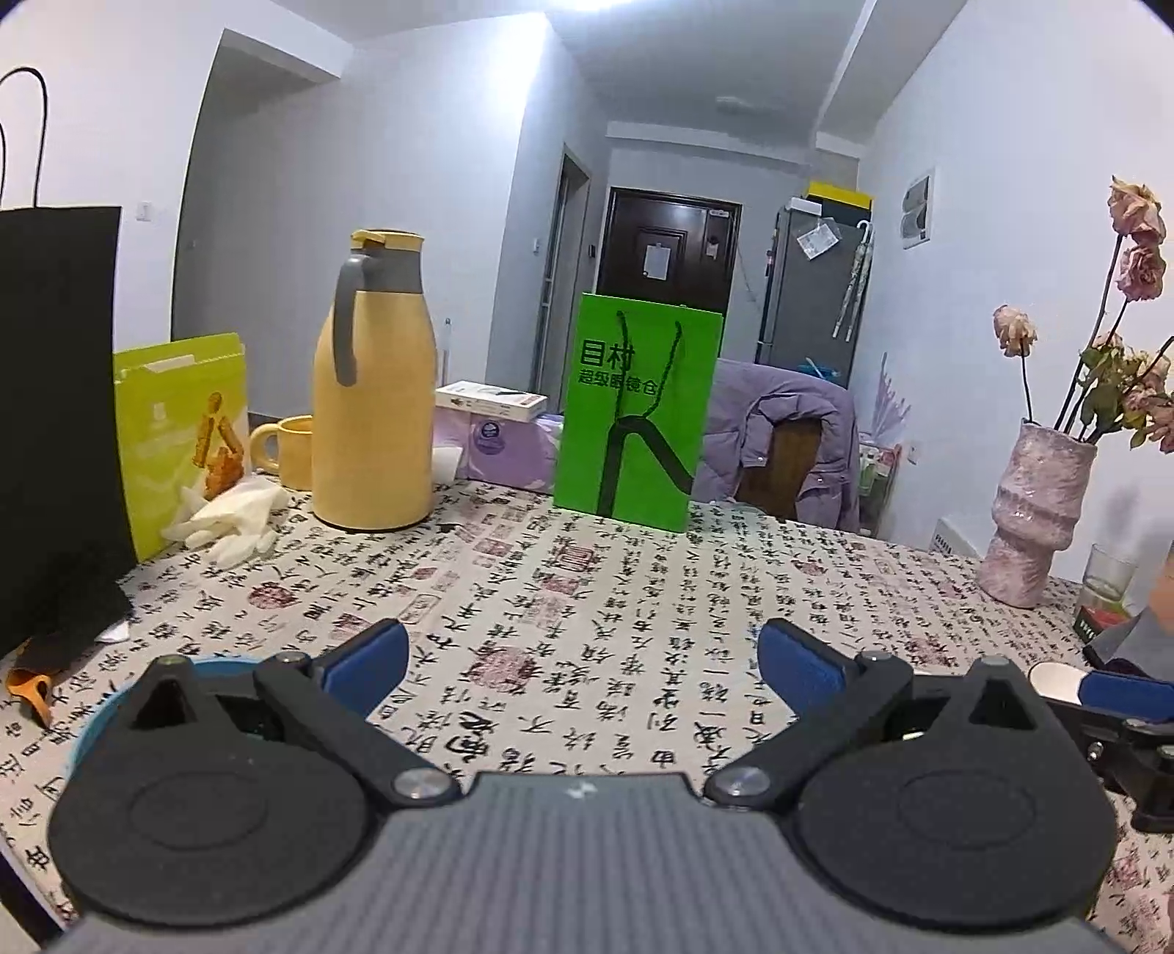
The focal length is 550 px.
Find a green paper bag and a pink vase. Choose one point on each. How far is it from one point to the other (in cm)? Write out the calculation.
Green paper bag: at (642, 359), depth: about 64.5 cm
Pink vase: at (1045, 478), depth: about 52.2 cm
Offset across the image: about 54.6 cm
Depth offset = 64.5 - 52.2 = 12.3 cm
Total distance = sqrt(offset across the image^2 + depth offset^2) = sqrt(54.6^2 + 12.3^2) = 56.0 cm
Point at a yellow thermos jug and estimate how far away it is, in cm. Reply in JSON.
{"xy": [376, 346], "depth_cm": 50.6}
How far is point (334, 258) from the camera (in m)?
2.903
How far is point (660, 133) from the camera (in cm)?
404.9
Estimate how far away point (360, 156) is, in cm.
268.8
